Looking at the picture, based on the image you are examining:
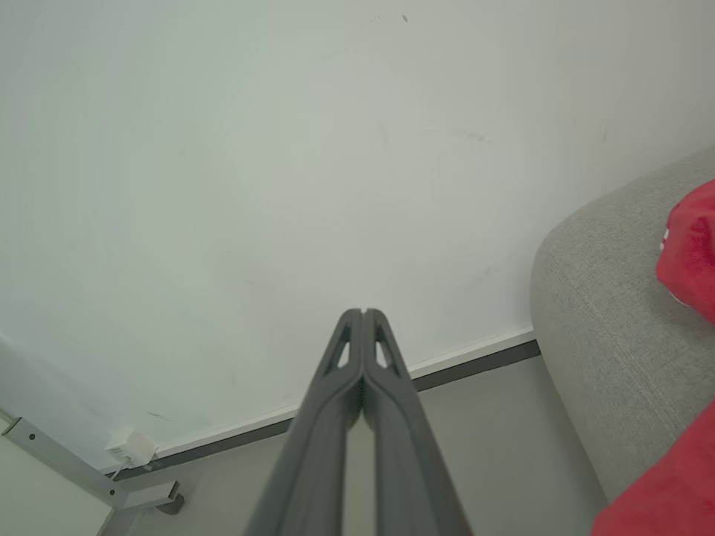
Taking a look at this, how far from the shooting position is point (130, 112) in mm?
533

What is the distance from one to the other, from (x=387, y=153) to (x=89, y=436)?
107.0cm

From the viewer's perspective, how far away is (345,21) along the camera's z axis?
45.5 centimetres

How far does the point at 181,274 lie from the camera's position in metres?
0.658

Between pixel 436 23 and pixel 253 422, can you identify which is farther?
pixel 253 422

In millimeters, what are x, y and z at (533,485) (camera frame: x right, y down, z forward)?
(254, 314, 489)

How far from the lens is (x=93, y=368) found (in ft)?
2.644

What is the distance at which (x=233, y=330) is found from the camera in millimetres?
710

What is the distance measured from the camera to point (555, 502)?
0.457m

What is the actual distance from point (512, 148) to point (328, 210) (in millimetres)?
277

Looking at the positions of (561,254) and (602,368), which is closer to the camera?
(602,368)

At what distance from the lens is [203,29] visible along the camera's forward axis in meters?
0.474

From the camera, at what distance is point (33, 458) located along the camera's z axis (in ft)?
2.354

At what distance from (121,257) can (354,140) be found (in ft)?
1.534

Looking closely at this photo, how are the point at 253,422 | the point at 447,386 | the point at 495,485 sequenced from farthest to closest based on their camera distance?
1. the point at 253,422
2. the point at 447,386
3. the point at 495,485

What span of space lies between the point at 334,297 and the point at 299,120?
0.292 meters

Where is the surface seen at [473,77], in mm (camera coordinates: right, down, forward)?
(144, -238, 466)

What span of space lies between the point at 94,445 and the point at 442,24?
125.1 cm

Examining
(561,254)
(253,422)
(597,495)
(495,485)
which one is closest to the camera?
(561,254)

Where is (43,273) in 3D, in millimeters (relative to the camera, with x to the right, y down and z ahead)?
(-601, 10, 689)

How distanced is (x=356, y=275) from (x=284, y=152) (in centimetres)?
22.3

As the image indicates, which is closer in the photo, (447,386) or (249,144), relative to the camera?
(249,144)

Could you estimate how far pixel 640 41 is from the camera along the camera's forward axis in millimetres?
424
